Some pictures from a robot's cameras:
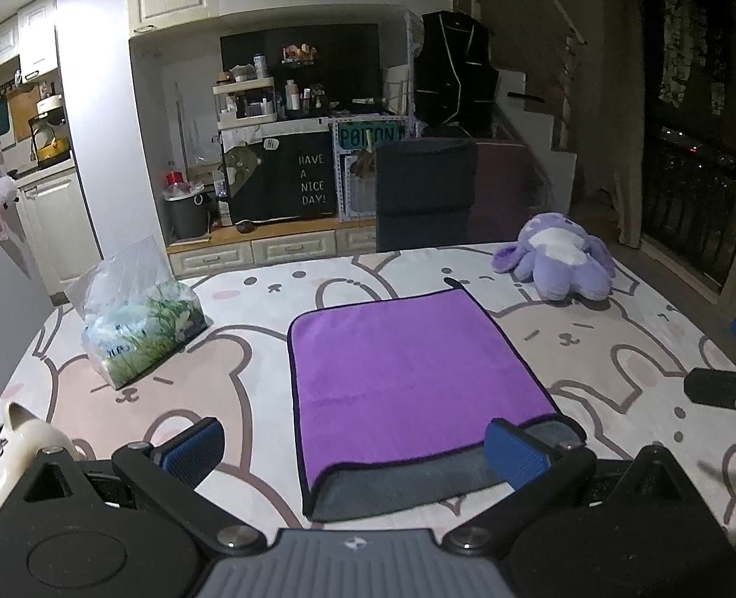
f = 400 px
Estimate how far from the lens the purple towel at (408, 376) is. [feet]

1.5 feet.

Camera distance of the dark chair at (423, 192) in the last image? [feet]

4.3 feet.

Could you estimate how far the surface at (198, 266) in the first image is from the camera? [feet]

7.1 feet.

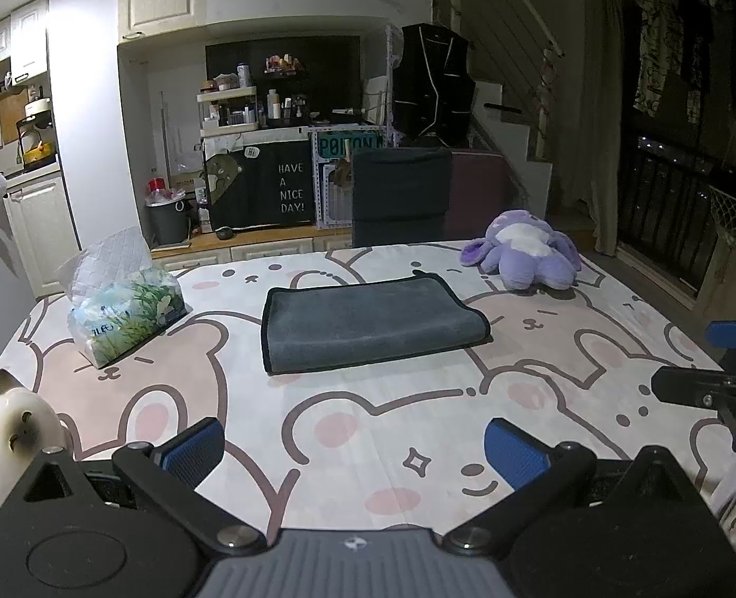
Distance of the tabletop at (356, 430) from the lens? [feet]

1.3 feet.

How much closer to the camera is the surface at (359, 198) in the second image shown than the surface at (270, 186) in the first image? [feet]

2.6 feet.

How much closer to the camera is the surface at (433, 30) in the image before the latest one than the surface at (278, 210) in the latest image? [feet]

1.8 feet.

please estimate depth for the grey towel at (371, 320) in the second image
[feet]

1.8 feet.

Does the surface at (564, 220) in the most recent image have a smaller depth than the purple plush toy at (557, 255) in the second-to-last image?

No.

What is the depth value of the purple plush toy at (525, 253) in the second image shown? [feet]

2.1 feet.

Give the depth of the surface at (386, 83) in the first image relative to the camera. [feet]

7.2 feet.

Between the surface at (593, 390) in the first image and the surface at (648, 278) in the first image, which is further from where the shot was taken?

The surface at (648, 278) in the first image.

